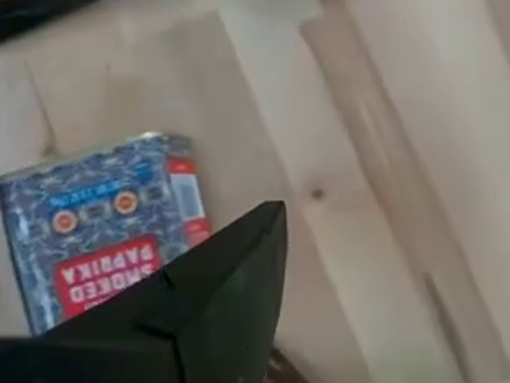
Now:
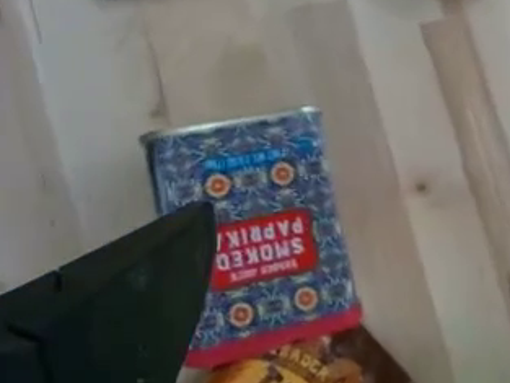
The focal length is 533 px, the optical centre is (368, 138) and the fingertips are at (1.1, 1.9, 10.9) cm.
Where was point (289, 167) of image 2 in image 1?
[131, 195]
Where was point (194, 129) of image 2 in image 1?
[37, 170]
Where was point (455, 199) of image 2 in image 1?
[356, 202]
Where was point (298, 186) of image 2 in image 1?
[142, 213]
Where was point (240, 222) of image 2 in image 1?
[89, 254]
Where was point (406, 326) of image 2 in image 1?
[314, 338]
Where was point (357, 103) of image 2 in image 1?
[240, 114]
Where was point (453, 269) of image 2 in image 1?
[362, 275]
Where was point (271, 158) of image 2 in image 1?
[112, 189]
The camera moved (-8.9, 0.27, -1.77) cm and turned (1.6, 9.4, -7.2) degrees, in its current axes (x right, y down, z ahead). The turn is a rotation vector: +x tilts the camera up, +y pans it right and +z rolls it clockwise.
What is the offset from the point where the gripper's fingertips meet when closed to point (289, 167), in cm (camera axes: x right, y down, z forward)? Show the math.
In image 1: (131, 195)
Lens distortion: small
Without the rotation = (131, 195) rotated by (-1.6, -9.4, 7.2) degrees = (9, 177)
Shift in x = 9 - 289 = -280 px
Pixels from centre = 9 - 368 = -359 px
Depth = (focal length * move right - pixels from centre * move ahead) / shift = (533 * (-8.9) - (-359) * (-1.77)) / (-280) = (-4743.7 - 635.43) / (-280) = -5379.13 / (-280) = 19.2 cm
Right of the camera = (x - centre x) * depth / focal length = (289 - 368) * 19.2 / 533 = -2.8 cm
Down from the camera = (y - centre y) * depth / focal length = (167 - 138) * 19.2 / 533 = 1.0 cm
Offset = (right, down, depth) - fingertips = (-2.8, 1.0, 19.2) - (1.1, 1.9, 10.9) = (-3.9, -0.9, 8.3) cm
Between the fingers? no
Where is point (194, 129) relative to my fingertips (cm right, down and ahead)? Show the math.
In image 1: (37, 170)
Lens distortion: small
Without the rotation = (37, 170) rotated by (-1.6, -9.4, 7.2) degrees = (-102, 137)
Shift in x = -102 - 194 = -296 px
Pixels from centre = -102 - 368 = -470 px
Depth = (focal length * move right - pixels from centre * move ahead) / shift = (533 * (-8.9) - (-470) * (-1.77)) / (-296) = (-4743.7 - 831.9) / (-296) = -5575.6 / (-296) = 18.8 cm
Right of the camera = (x - centre x) * depth / focal length = (194 - 368) * 18.8 / 533 = -6.1 cm
Down from the camera = (y - centre y) * depth / focal length = (129 - 138) * 18.8 / 533 = -0.3 cm
Offset = (right, down, depth) - fingertips = (-6.1, -0.3, 18.8) - (1.1, 1.9, 10.9) = (-7.2, -2.2, 7.9) cm
Between the fingers? no
